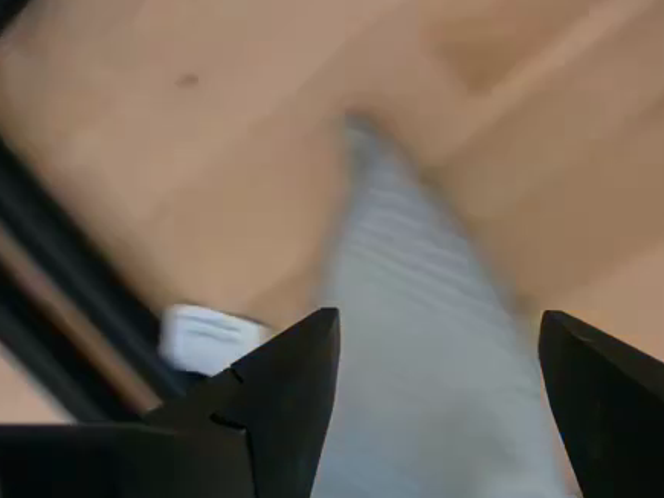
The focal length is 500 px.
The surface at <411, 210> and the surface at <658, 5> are 12.3cm apart.
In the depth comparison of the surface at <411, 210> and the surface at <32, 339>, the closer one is the surface at <411, 210>.
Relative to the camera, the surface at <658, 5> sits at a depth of 16.6cm.
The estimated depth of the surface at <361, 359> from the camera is 25.0cm.
